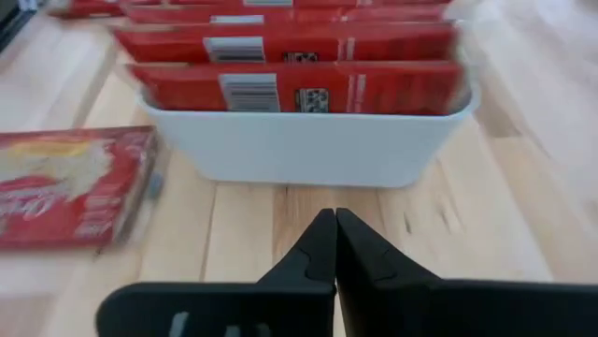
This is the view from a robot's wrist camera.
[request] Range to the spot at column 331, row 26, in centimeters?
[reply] Approx. 14.7 centimeters.
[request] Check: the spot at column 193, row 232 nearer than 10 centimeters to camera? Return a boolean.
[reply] False
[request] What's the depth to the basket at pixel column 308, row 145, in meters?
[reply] Approx. 0.185 meters.
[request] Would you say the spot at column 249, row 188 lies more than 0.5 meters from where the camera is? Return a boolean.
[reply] False
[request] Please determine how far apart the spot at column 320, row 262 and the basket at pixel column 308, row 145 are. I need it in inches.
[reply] Approx. 4.9 inches.
